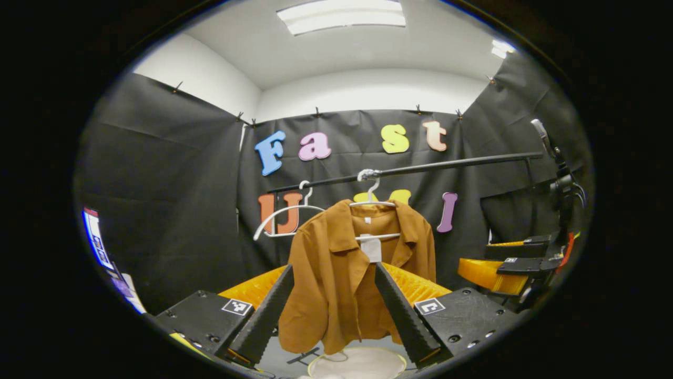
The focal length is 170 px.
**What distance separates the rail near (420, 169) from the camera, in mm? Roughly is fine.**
That's 332 mm.

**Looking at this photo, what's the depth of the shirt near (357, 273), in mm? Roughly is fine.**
Depth: 327 mm.

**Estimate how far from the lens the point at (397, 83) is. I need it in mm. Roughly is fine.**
Its depth is about 1551 mm.

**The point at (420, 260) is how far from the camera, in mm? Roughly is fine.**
I'd say 355 mm.

